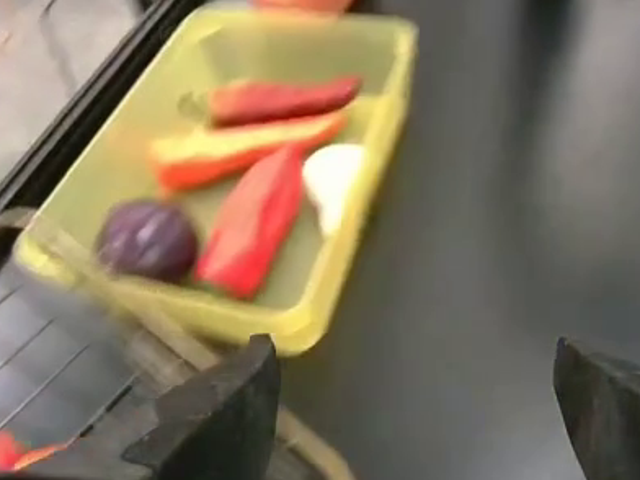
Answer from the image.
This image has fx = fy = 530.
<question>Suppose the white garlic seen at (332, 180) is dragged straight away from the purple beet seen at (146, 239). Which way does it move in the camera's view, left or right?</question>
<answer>right</answer>
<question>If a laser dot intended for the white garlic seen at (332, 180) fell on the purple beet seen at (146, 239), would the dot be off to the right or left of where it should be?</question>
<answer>left</answer>
